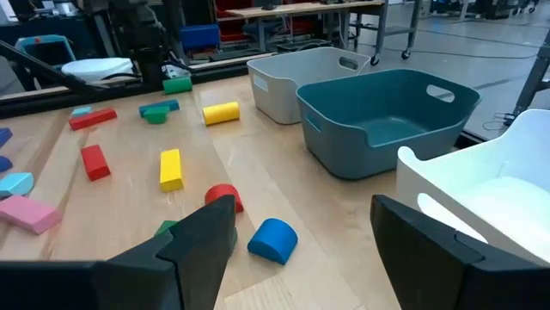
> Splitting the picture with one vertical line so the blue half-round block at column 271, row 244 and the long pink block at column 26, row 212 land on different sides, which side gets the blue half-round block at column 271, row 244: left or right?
Right.
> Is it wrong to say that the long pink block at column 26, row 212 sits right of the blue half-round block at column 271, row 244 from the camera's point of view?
Yes.
